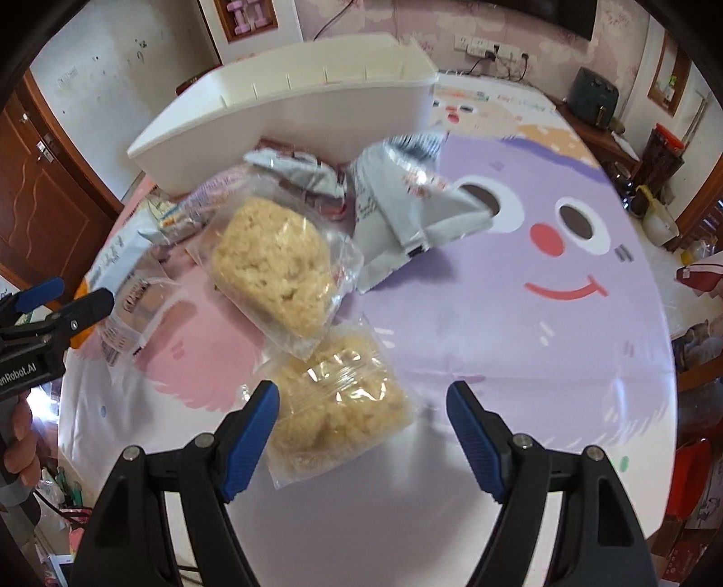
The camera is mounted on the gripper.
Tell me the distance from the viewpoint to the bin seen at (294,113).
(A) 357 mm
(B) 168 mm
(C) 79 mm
(B) 168 mm
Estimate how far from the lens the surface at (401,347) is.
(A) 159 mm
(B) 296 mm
(A) 159 mm
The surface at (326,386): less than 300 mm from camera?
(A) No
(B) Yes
(B) Yes
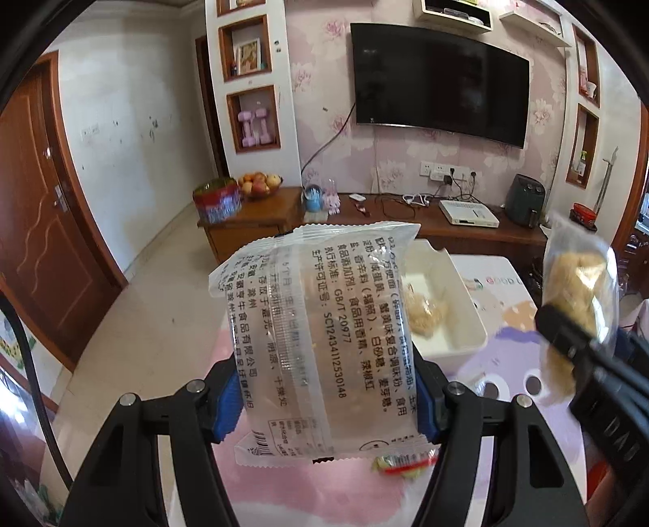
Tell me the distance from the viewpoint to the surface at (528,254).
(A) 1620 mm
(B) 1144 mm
(B) 1144 mm
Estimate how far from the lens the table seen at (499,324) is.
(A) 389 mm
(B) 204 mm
(A) 389 mm
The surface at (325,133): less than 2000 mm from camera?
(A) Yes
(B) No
(A) Yes
